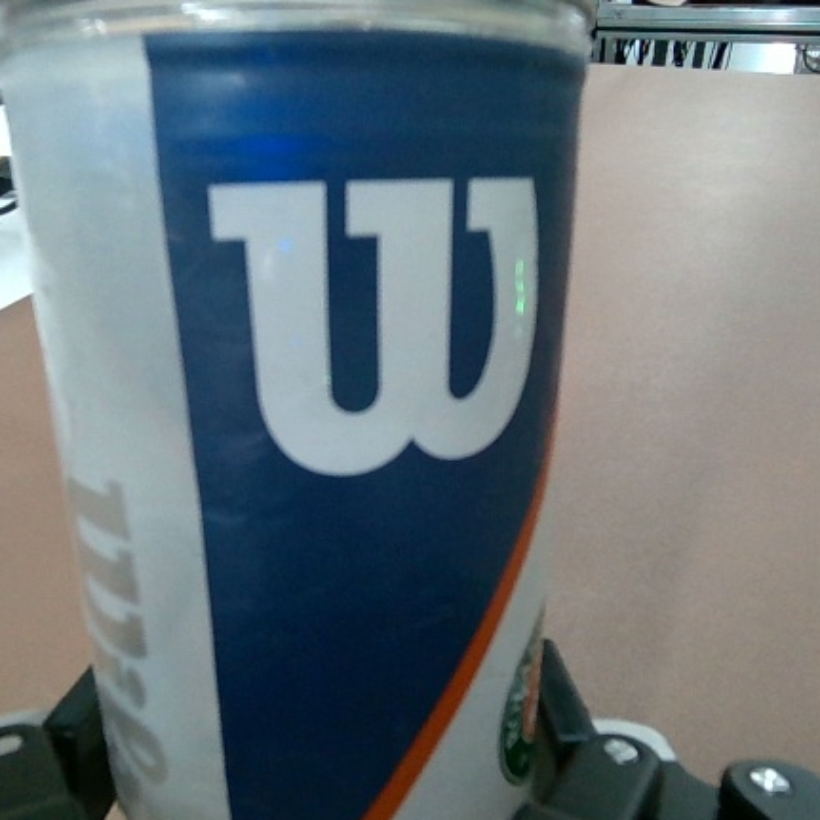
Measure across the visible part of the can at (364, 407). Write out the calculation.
Actual size ≈ 5.9 cm
Edge pixels: (52, 407), (554, 407)
Apparent size = 554 - 52 = 502 px
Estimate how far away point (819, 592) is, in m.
0.28
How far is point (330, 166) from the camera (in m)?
0.07
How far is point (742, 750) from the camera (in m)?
0.23
